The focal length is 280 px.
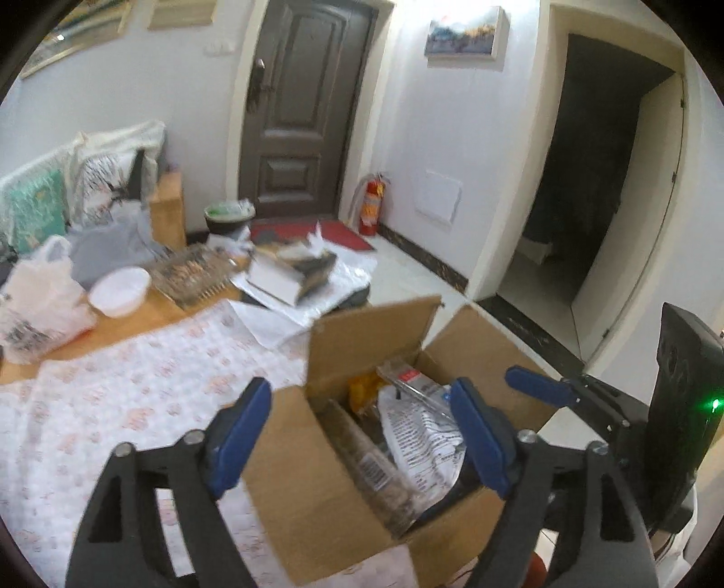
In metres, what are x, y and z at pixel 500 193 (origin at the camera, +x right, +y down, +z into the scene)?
(0.739, -0.599, 1.257)

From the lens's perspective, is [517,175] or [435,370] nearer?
[435,370]

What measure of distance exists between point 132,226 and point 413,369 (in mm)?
1302

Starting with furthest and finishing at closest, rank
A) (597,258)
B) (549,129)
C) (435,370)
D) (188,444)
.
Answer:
(597,258) > (549,129) > (435,370) > (188,444)

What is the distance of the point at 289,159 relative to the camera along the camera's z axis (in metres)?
1.78

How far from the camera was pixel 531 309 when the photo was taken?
5.457 feet

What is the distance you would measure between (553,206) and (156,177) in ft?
10.63

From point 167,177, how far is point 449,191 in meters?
1.60

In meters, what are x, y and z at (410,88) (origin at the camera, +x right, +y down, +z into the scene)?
(0.344, -1.522, 1.473)

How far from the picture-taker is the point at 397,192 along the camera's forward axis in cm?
188.7

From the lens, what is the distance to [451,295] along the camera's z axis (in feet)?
5.30

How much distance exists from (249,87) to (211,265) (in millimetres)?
1582

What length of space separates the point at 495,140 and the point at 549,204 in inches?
62.64

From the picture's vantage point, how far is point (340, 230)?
2120 millimetres

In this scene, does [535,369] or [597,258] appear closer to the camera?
[535,369]

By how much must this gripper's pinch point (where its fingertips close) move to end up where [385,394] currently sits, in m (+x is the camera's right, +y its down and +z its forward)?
(0.024, 0.053, 0.135)

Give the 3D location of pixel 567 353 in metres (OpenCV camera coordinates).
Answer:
(1.237, 0.285, 1.309)

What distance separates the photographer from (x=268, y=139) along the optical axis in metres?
1.59

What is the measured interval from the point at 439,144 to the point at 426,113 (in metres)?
0.25

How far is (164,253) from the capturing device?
31.38 inches

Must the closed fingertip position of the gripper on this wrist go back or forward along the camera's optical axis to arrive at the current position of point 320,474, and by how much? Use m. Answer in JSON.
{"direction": "forward", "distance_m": 0.033}

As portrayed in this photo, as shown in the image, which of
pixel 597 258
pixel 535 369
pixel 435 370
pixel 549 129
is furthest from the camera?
pixel 597 258

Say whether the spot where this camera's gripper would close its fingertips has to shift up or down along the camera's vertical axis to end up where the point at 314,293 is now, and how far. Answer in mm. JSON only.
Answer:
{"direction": "up", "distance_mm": 56}

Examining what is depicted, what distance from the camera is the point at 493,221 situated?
1338 millimetres

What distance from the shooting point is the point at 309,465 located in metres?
0.17

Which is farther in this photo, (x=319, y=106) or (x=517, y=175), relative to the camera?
(x=319, y=106)

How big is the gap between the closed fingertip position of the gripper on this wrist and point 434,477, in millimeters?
108
